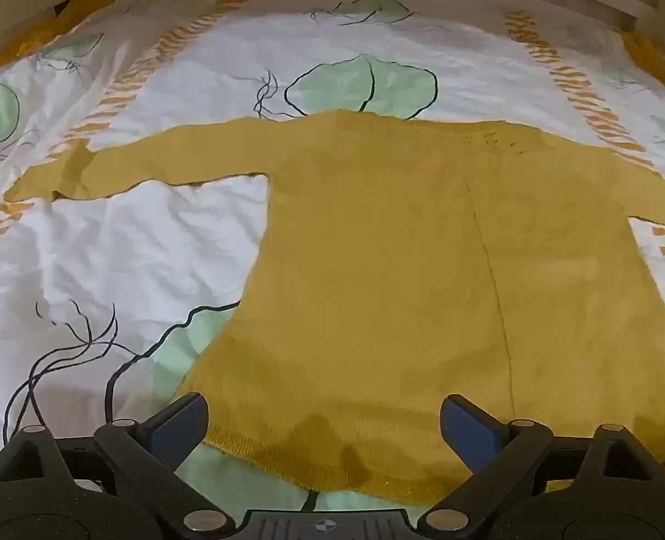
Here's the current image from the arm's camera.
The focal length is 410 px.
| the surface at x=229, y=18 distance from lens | 83 cm |
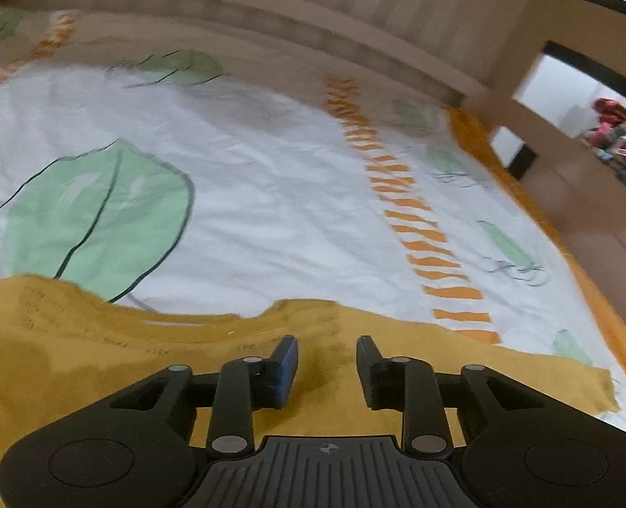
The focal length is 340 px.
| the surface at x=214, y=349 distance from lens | 22 cm |
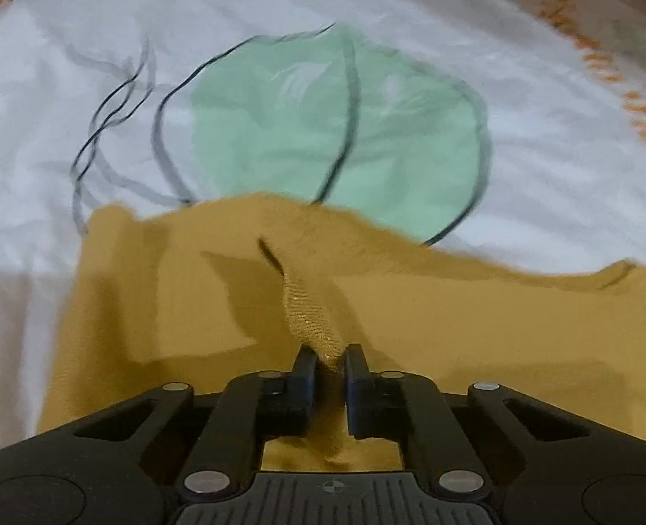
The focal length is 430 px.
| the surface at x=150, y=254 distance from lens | 17 cm |
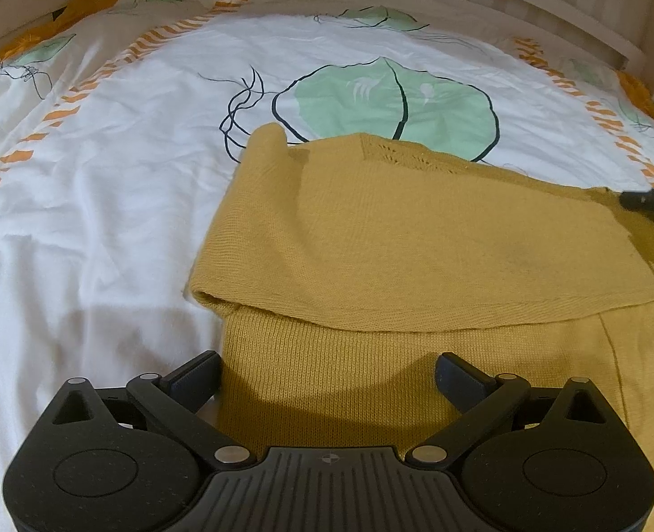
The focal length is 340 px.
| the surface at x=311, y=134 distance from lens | 25 cm |
